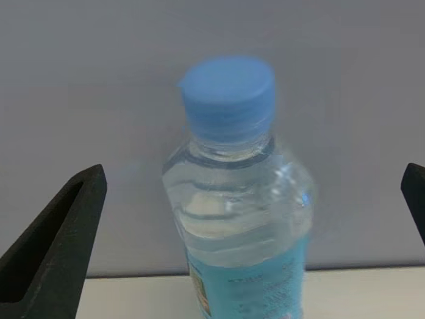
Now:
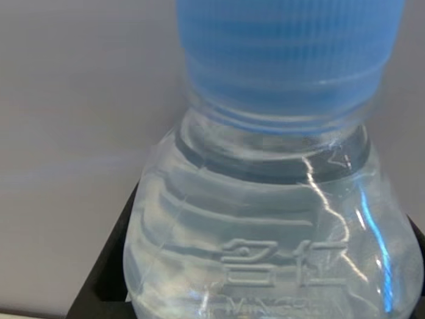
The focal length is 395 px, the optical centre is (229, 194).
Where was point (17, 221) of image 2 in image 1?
hidden
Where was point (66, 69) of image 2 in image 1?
[99, 100]
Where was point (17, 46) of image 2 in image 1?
[68, 91]
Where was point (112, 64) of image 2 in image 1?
[127, 93]
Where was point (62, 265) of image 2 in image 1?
[104, 231]
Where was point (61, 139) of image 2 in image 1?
[98, 143]
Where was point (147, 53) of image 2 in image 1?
[147, 84]
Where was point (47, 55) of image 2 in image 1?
[87, 94]
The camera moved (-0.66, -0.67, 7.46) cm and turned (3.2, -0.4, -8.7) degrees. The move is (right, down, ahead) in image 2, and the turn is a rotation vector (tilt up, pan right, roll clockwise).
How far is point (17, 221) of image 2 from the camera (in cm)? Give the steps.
Same point in image 1: hidden, so can't triangulate
Estimated depth ≈ 16.0 cm
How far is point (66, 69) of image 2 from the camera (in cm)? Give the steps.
Same point in image 1: (99, 100)
Lens distortion: small
Without the rotation = (99, 100) rotated by (-3.2, 0.4, 8.7) degrees = (117, 105)
Parallax in x = 117 - 66 = 51 px
Pixels from centre = 117 - 229 = -112 px
Depth = (focal length * move right - pixels from centre * move ahead) / parallax = (395 * (-0.66) - (-112) * 7.46) / 51 = (-260.7 - (-835.52)) / 51 = 574.82 / 51 = 11.3 cm
